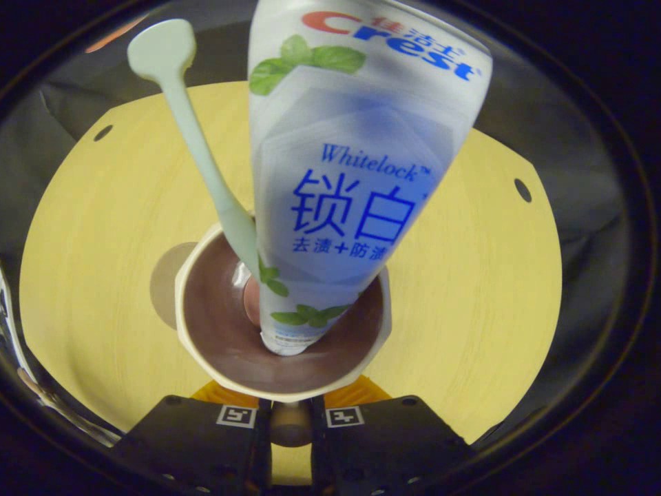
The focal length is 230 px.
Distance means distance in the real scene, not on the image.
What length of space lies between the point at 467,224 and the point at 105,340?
0.46m

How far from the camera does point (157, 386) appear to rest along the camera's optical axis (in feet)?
0.45

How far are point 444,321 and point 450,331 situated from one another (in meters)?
0.02

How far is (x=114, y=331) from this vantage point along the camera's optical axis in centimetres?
14.4

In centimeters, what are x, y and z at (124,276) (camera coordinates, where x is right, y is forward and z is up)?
(-21.7, 16.5, -2.9)

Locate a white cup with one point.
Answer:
[210, 358]

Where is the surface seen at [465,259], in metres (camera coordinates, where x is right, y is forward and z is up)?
(0.155, 0.226, -0.010)

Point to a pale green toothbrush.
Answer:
(196,147)

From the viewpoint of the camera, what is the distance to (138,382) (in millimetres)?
132

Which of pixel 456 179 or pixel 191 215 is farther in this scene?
pixel 456 179

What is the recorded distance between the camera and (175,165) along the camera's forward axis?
20.9 centimetres

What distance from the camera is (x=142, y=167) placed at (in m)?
0.20

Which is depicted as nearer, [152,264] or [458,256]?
[152,264]

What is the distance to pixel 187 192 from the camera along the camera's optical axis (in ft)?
0.67

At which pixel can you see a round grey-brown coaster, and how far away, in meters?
(163, 282), 0.173 meters

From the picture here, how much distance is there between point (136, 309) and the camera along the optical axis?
15.9cm

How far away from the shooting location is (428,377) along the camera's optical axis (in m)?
0.18

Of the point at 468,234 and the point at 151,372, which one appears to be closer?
the point at 151,372

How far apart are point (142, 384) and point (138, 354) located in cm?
4.3

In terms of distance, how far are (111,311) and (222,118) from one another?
0.31 metres
